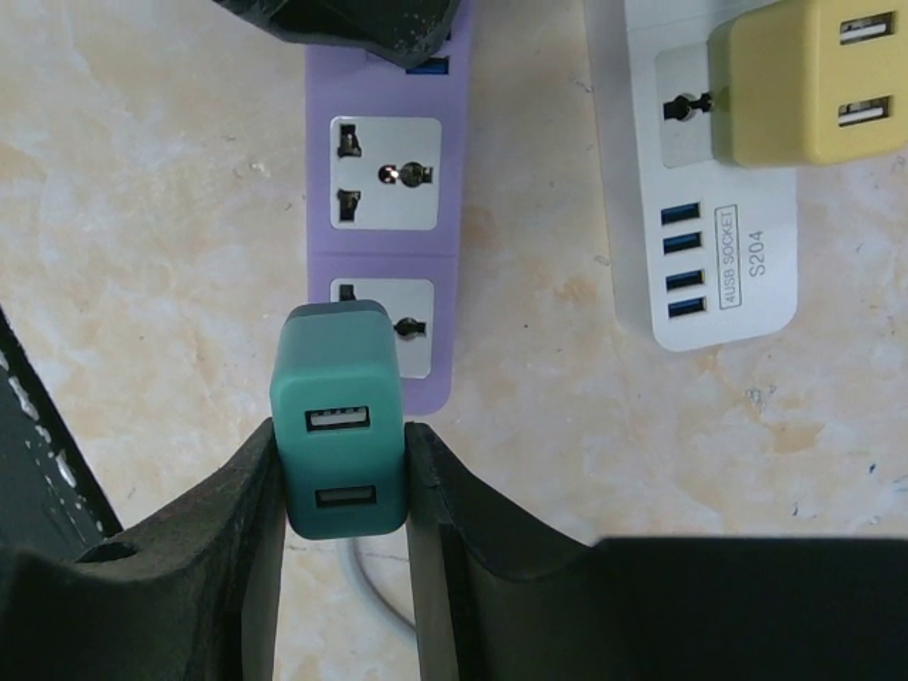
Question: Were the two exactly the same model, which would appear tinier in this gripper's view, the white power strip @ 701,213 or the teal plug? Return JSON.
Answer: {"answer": "the white power strip"}

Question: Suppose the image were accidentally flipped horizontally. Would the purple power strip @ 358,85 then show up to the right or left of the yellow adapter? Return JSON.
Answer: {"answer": "right"}

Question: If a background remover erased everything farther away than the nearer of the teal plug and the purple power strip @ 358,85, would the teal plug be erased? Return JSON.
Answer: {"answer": "no"}

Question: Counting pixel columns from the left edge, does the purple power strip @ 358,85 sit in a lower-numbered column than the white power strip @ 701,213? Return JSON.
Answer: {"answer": "yes"}

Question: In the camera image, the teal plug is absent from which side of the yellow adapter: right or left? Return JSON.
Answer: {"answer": "right"}

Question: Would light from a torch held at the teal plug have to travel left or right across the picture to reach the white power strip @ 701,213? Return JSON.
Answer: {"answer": "right"}

